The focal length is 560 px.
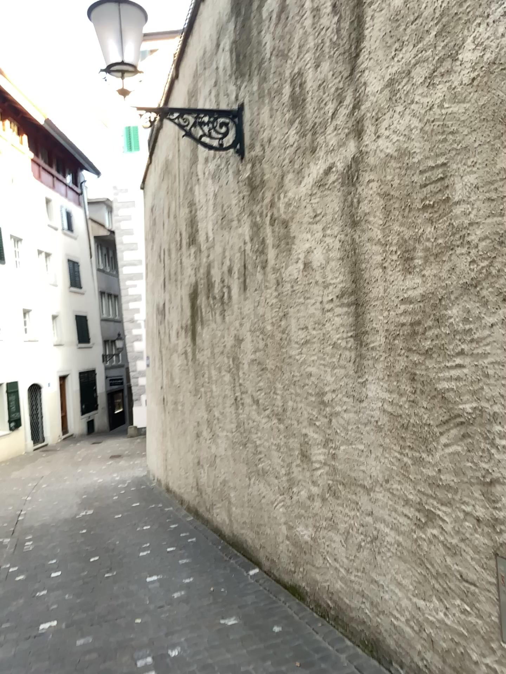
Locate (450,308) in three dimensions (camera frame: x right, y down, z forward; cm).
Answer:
(72, -8, 204)

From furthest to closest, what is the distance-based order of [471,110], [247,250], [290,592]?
[247,250] → [290,592] → [471,110]

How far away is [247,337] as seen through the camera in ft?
15.4

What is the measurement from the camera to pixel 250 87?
14.6ft

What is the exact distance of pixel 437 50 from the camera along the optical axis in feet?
6.82

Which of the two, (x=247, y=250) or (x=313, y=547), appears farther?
(x=247, y=250)

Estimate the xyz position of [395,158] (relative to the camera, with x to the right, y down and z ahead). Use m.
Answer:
(0.61, -0.73, 2.38)

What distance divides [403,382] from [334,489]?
3.30 feet

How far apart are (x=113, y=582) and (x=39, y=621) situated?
2.49 feet

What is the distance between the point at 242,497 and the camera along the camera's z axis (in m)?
4.99

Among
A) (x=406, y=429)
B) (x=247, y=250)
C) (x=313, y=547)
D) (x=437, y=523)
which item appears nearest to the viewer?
(x=437, y=523)

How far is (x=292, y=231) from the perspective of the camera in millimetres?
3539

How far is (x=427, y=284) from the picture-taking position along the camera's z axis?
2.17m

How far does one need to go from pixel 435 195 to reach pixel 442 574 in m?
1.45

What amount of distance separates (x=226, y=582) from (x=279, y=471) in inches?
42.5

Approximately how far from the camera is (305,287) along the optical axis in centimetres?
336

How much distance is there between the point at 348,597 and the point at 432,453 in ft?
4.18

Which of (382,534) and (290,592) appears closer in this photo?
(382,534)

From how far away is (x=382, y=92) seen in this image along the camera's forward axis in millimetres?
2475

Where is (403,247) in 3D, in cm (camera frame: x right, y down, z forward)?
(63, -34, 233)

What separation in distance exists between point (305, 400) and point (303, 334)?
406 millimetres

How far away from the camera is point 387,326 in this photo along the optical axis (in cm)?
247

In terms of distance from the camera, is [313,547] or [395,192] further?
[313,547]
